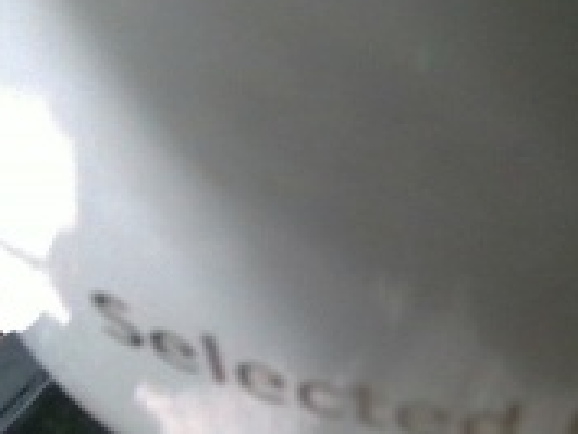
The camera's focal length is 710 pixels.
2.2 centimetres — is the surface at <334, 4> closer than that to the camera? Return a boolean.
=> False
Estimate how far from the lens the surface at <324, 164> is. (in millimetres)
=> Roughly 37 millimetres.
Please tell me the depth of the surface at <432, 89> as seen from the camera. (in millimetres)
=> Roughly 34 millimetres.
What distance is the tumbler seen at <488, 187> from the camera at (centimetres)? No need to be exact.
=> Roughly 4 centimetres.
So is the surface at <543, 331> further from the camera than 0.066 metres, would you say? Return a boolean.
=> False
